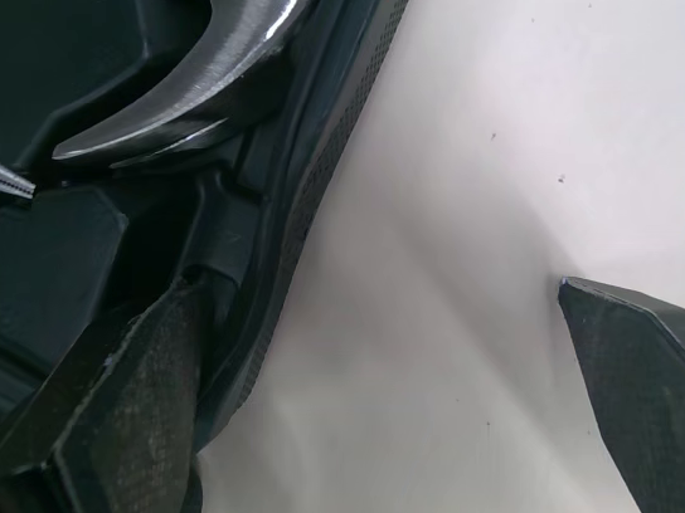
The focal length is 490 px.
**Depth estimate for pixel x=306, y=309, please.**
11 centimetres.

**How far is pixel x=66, y=204 from me, looking through this camera?**
9 centimetres.

**Could you estimate how far pixel x=202, y=384 is from the camera?**
10 centimetres.

**Nearer to camera: pixel x=257, y=462, or pixel x=5, y=327?**
Pixel x=5, y=327.

**What depth does the camera see pixel x=183, y=177 at?**
10 centimetres.

